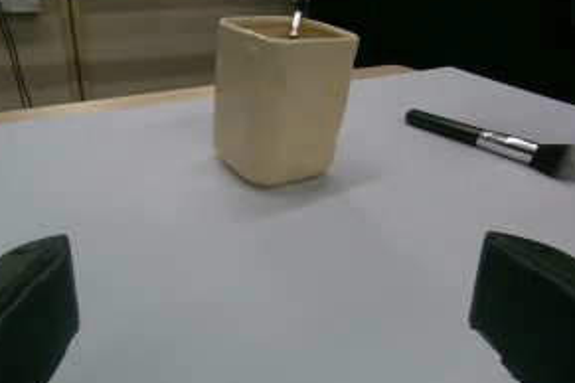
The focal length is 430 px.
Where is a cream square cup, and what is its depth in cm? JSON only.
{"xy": [281, 74], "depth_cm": 27.4}
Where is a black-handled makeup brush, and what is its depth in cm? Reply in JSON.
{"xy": [558, 158], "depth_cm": 37.4}
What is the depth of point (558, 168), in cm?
37.4
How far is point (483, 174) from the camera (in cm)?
37.7
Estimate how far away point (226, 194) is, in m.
0.32
